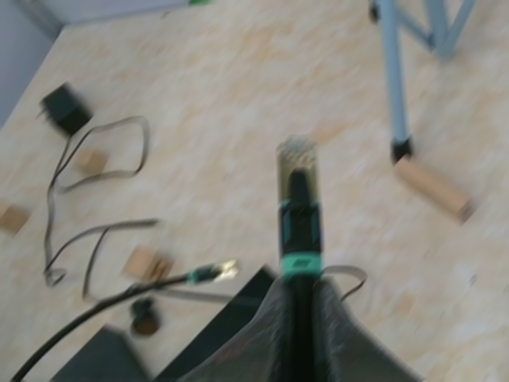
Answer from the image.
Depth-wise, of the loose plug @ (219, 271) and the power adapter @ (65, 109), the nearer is the loose plug.
